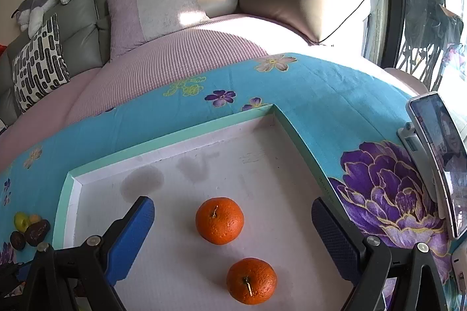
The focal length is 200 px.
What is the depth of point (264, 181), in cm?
19.1
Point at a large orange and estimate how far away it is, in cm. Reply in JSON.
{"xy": [218, 218], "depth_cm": 14.2}
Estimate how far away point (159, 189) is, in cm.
20.5
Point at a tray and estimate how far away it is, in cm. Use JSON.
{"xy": [244, 157], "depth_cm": 21.5}
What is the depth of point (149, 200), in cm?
10.7
